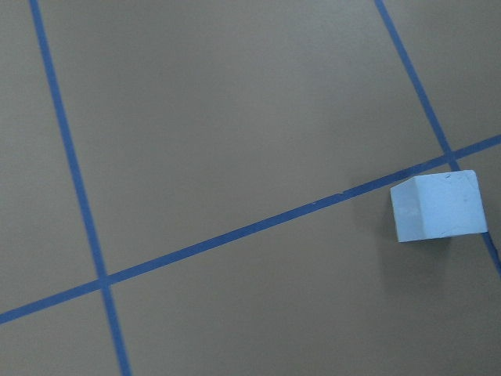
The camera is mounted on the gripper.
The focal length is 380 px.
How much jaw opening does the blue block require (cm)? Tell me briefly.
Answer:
Around 5.8cm across.
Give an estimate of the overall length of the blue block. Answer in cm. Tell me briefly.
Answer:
8.5cm.
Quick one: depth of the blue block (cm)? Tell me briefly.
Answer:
35.7cm from the camera.
